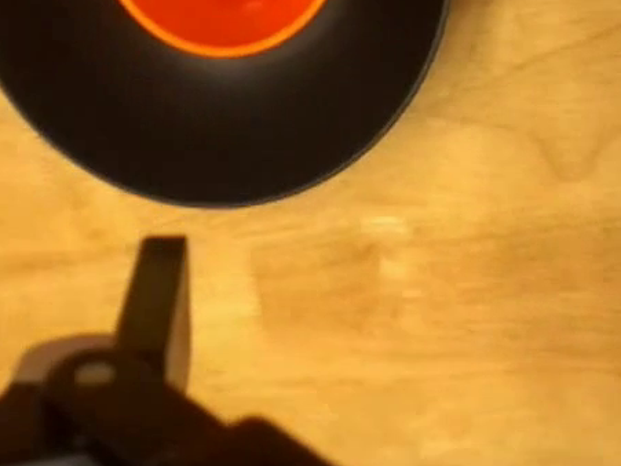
In this image, the depth of the spot at (36, 28) is roughly 352 millimeters.
Looking at the spot at (485, 352) and the spot at (233, 10), the one further back is the spot at (485, 352).
The depth of the spot at (267, 148) is 351 millimeters.
In camera coordinates, the spot at (492, 24) has a depth of 367 millimeters.
In this image, the depth of the spot at (194, 178) is roughly 353 millimeters.
